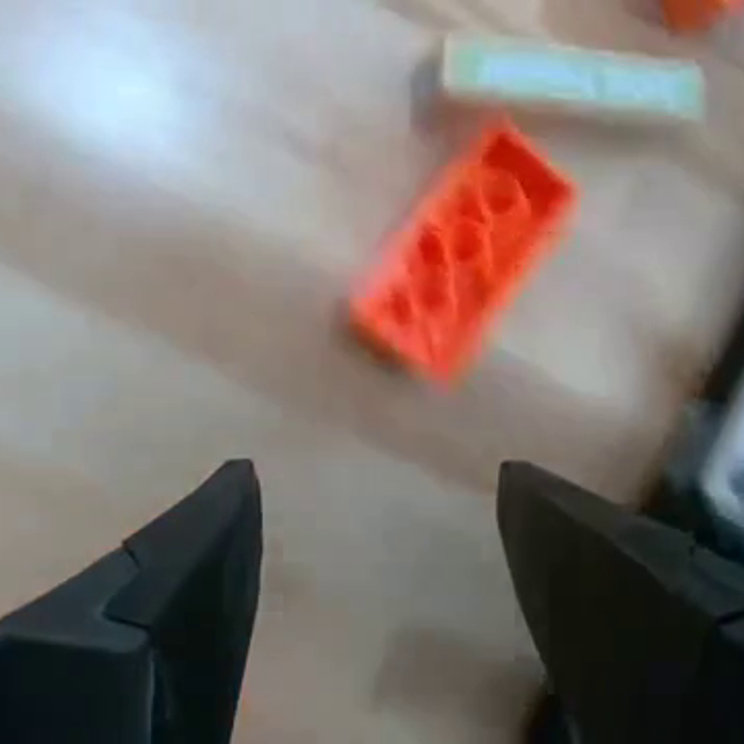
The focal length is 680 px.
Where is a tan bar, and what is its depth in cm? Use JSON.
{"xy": [569, 81], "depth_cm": 18.7}
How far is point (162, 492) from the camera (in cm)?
19.1
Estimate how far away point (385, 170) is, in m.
0.19
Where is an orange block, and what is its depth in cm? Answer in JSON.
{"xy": [466, 249], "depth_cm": 18.4}
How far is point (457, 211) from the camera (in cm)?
18.5
